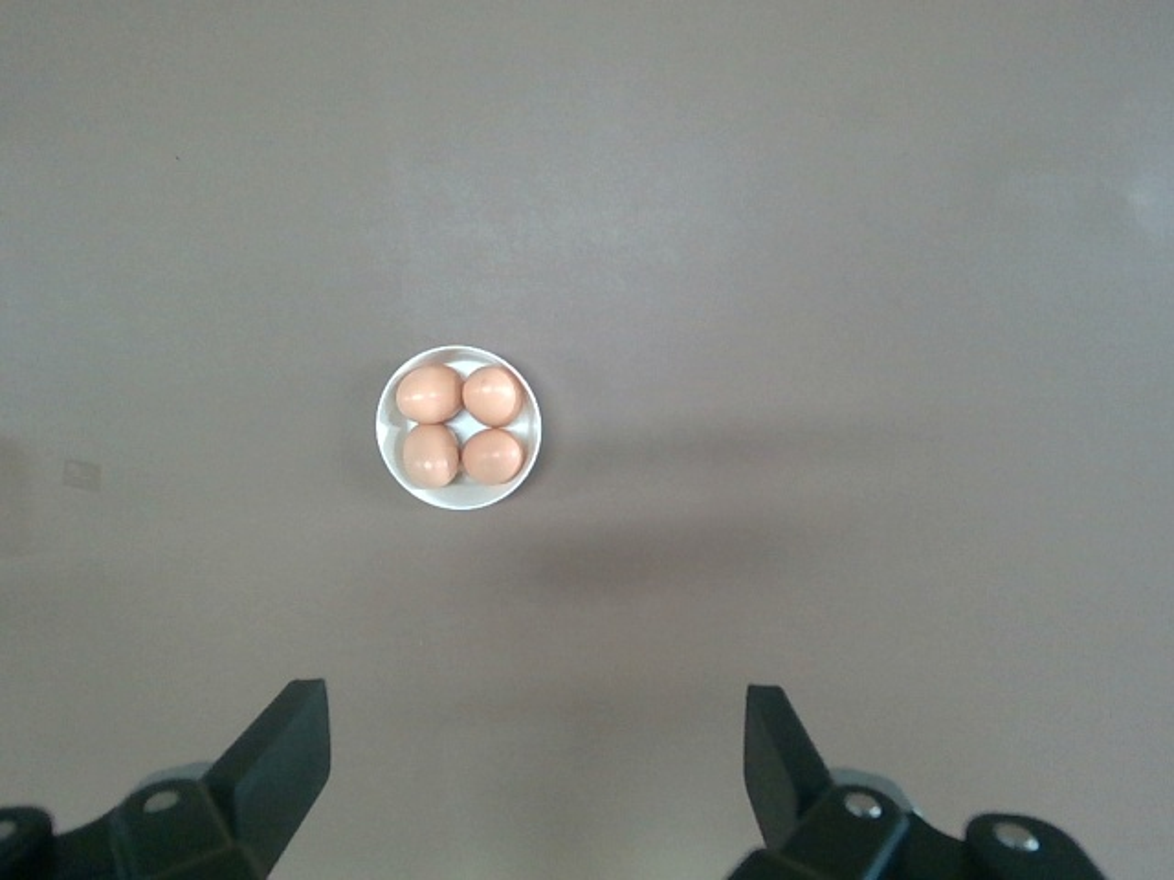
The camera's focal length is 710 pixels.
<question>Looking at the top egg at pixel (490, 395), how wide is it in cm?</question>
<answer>4.3 cm wide.</answer>
